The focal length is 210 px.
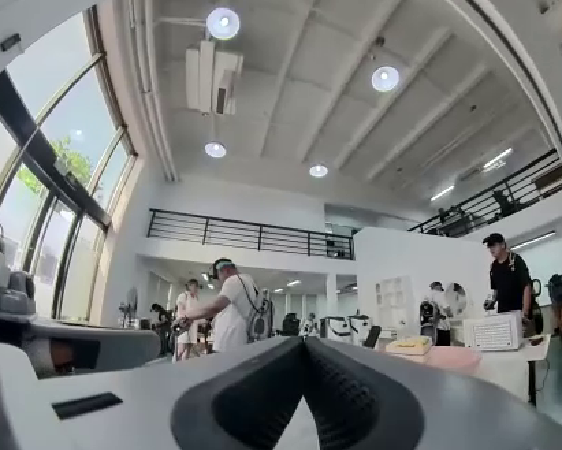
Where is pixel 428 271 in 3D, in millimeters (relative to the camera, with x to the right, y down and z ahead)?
(2952, 927, 3448)

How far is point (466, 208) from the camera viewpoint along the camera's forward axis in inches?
165.53

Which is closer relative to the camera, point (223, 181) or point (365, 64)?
point (365, 64)

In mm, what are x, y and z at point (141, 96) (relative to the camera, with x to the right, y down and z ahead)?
(-2914, -2626, 3526)

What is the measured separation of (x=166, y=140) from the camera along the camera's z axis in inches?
176.55

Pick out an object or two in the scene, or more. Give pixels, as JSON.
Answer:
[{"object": "white boxy appliance", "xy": [494, 330]}]

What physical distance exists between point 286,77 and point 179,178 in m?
3.928

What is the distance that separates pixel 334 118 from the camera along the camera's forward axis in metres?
4.794

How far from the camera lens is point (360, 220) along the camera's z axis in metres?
6.769

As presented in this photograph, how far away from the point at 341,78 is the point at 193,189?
476.1 centimetres

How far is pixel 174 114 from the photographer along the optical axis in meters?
4.602

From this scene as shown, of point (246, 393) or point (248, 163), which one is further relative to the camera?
point (248, 163)

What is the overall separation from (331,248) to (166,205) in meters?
4.927

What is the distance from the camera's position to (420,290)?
349.1cm

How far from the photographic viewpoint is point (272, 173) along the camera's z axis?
20.612ft

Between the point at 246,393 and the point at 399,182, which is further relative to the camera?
the point at 399,182

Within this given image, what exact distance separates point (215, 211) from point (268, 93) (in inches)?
130.47

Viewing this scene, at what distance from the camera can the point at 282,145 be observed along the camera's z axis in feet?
19.014
